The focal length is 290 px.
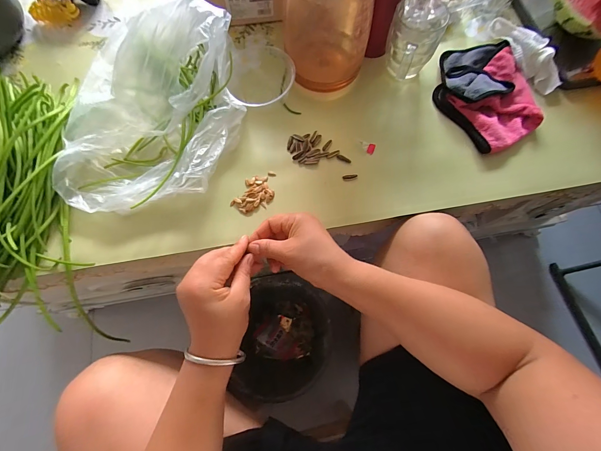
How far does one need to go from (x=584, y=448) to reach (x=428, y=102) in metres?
0.45

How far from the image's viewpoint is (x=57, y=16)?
0.53 meters

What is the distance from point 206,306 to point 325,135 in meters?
0.30

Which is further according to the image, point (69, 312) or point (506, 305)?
point (506, 305)

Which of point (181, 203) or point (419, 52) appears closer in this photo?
point (181, 203)

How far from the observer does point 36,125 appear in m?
0.42

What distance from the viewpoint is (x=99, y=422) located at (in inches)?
13.19

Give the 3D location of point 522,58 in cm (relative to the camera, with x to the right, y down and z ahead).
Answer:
(36.5, -27.5, 47.0)

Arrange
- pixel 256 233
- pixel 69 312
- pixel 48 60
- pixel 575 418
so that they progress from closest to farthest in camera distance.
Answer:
pixel 575 418 < pixel 256 233 < pixel 48 60 < pixel 69 312

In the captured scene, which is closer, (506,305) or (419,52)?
(419,52)

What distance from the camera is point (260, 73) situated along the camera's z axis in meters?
0.49

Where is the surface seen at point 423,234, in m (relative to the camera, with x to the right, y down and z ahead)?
(0.162, 0.012, 0.380)

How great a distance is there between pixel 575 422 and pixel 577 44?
1.986ft

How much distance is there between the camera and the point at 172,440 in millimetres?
283

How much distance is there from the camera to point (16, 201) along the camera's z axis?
1.241 ft

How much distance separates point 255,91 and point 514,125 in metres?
0.41

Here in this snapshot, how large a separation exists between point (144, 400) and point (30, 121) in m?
0.41

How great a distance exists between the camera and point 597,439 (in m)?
0.20

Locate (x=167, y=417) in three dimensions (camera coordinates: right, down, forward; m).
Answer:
(-0.132, 0.191, 0.295)

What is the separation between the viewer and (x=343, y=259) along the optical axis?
1.020 feet

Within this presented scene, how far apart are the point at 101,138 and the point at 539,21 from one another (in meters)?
0.78

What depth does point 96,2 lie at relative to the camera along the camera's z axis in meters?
0.56

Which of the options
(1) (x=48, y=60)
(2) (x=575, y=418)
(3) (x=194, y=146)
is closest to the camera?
(2) (x=575, y=418)
